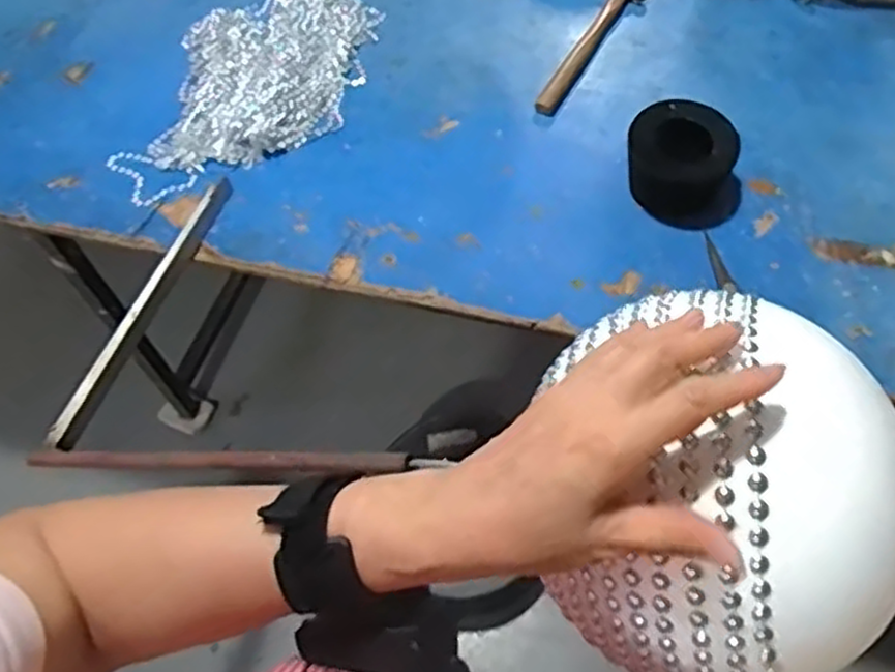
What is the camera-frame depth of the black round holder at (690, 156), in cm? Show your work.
Edges: (682, 99), (682, 227)
True span across the line of sight ~ 14.3 cm
Apparent span = 227 - 99 = 128 px
Focal length ~ 760 px
Distance from the camera = focal length * true span / apparent span = 760 * 14.3 / 128 = 84.9 cm
